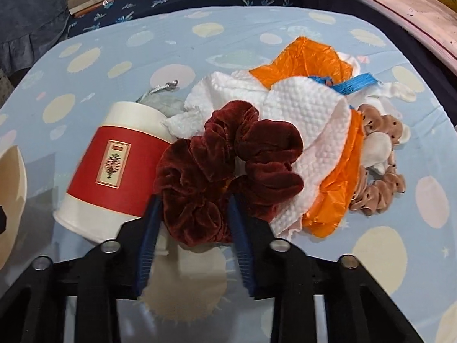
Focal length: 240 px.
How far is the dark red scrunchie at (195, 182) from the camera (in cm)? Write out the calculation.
Actual size ≈ 8.0 cm
Opposite edges: (165, 225), (293, 126)
Size in pixels = √((293 - 165)² + (225 - 126)²) = 162 px
Depth = focal length × actual size / size in pixels = 240 × 8.0 / 162 = 11.9 cm
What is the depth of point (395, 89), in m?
0.138
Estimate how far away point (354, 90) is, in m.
0.141
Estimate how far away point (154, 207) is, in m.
0.105
